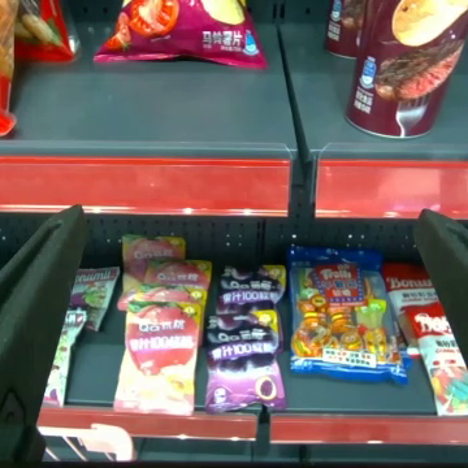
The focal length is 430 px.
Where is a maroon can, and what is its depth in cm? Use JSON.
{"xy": [414, 34], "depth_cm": 27.1}
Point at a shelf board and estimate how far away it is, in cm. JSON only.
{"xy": [146, 137], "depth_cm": 31.2}
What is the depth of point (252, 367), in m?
0.608
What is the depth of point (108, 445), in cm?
61.8
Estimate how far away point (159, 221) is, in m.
0.736
